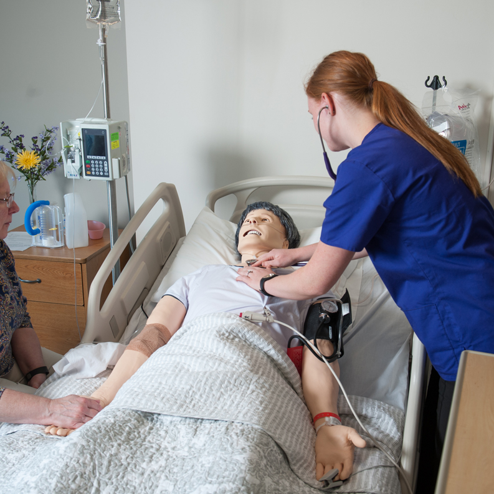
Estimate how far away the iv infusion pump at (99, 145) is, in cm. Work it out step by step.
Edges: (61, 149), (130, 149)
True size: about 30.3 cm
Apparent size = 130 - 61 = 69 px
Focal length: about 520 px
Depth = focal length * true size / apparent size = 520 * 30.3 / 69 = 228.3 cm
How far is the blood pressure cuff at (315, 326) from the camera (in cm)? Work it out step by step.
Edges: (328, 298), (328, 362)
True size: about 20.3 cm
Apparent size = 362 - 298 = 64 px
Depth = focal length * true size / apparent size = 520 * 20.3 / 64 = 164.9 cm
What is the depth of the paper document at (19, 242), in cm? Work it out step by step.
Edges: (3, 239), (31, 239)
True size: about 14.6 cm
Apparent size = 31 - 3 = 28 px
Depth = focal length * true size / apparent size = 520 * 14.6 / 28 = 271.1 cm
